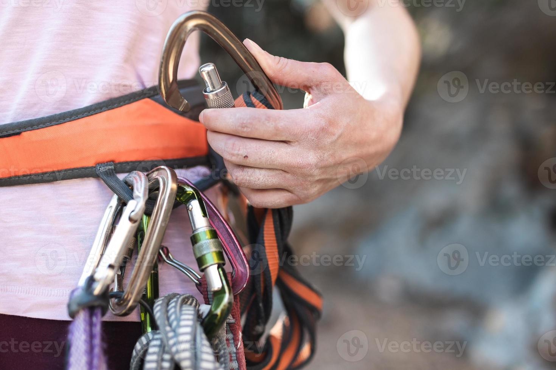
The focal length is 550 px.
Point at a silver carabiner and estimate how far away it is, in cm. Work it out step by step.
Pixel: (112, 245)
Endpoints: (72, 316), (143, 174)
Size in the image = sqrt((143 - 72)**2 + (316 - 174)**2) = 159 px
Physical size ~ 10.1 cm
Distance = focal length * physical size / size in the image = 550 * 10.1 / 159 = 34.9 cm
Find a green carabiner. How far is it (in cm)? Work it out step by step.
Pixel: (208, 259)
Endpoints: (190, 185), (221, 327)
Size in the image = sqrt((221 - 190)**2 + (327 - 185)**2) = 145 px
Physical size ~ 9.7 cm
Distance = focal length * physical size / size in the image = 550 * 9.7 / 145 = 36.8 cm
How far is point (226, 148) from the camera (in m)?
0.389
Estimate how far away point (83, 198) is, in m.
0.388
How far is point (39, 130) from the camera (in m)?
0.382
